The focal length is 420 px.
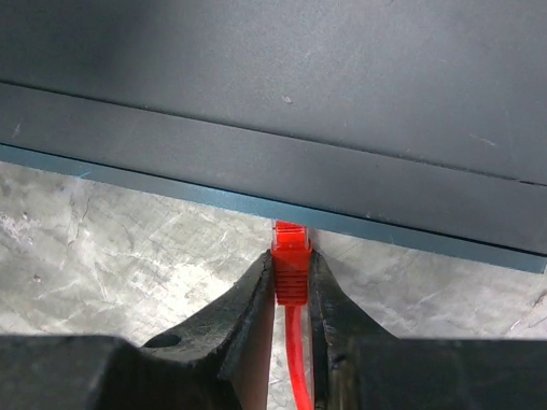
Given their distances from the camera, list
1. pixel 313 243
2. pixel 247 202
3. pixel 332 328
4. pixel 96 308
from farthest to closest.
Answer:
pixel 96 308
pixel 313 243
pixel 247 202
pixel 332 328

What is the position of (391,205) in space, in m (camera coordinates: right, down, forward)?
(0.027, 0.000, 0.095)

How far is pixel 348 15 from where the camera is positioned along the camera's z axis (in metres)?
0.09

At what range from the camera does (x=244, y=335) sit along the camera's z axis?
0.08 m

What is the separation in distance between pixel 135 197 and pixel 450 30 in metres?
0.12

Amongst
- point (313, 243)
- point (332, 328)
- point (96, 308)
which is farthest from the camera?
point (96, 308)

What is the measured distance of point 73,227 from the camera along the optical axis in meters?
0.17

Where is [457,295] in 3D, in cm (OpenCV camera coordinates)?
(6.4, 3.1, 14.2)

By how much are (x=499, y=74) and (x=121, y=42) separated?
83 mm

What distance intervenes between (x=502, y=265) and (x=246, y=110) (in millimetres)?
69

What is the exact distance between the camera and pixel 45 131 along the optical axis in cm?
11.0

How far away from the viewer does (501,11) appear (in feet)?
0.26

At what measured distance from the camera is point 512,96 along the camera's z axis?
0.08 m

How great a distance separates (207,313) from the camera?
93 millimetres

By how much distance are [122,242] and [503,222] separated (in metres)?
0.13

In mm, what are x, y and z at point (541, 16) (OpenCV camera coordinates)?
(52, -37, 79)

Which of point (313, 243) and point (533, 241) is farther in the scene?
point (313, 243)

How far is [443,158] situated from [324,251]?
0.07 meters

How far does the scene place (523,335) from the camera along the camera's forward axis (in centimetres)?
14.0

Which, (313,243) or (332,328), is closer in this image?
(332,328)

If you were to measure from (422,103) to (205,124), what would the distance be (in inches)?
1.93

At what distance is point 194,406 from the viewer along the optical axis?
0.05 m

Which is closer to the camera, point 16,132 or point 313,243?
point 16,132
